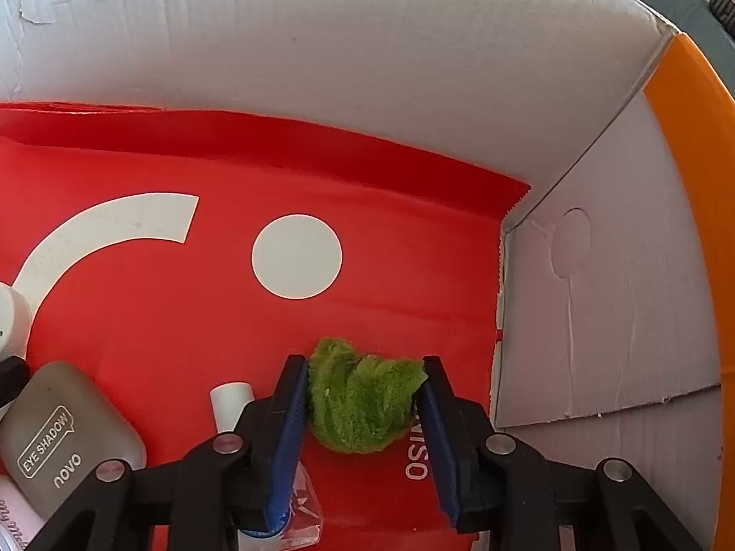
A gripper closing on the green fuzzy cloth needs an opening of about 2.9 cm.
